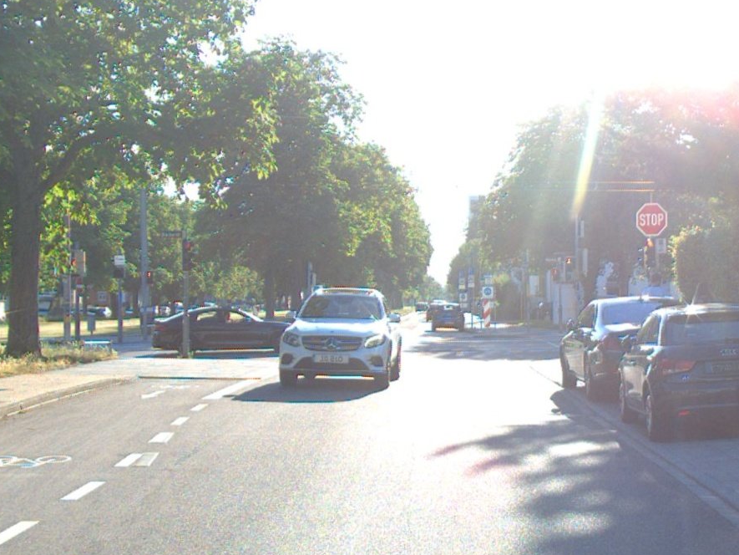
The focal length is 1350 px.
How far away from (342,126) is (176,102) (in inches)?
2076

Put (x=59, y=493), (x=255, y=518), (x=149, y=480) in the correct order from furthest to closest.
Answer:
1. (x=149, y=480)
2. (x=59, y=493)
3. (x=255, y=518)

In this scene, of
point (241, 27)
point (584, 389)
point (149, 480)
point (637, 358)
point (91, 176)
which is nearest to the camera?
point (149, 480)

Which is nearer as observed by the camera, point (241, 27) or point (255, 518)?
point (255, 518)

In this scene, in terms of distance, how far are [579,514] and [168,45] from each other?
1923 centimetres

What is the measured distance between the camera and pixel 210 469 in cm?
1249

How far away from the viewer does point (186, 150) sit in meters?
29.7

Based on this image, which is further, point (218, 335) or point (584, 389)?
point (218, 335)

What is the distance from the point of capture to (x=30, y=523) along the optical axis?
9.58 metres

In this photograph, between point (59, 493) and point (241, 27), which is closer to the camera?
point (59, 493)

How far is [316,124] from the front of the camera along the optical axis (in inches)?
2645

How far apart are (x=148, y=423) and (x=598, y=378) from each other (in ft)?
23.2

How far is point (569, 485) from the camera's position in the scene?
11.1 meters

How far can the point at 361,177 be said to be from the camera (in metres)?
75.6

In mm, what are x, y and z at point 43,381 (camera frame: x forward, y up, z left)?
(23794, -1700, 5534)

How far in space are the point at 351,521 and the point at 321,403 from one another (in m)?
10.5

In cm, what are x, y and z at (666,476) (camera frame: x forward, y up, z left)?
(1157, -165, -259)

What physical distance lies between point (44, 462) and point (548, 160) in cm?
6204

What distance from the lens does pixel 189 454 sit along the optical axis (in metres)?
13.7

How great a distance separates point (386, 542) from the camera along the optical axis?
28.4 feet

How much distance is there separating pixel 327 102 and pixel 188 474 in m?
65.5

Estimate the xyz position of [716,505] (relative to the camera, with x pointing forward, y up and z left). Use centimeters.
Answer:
(982, -162, -258)

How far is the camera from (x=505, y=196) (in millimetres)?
79256
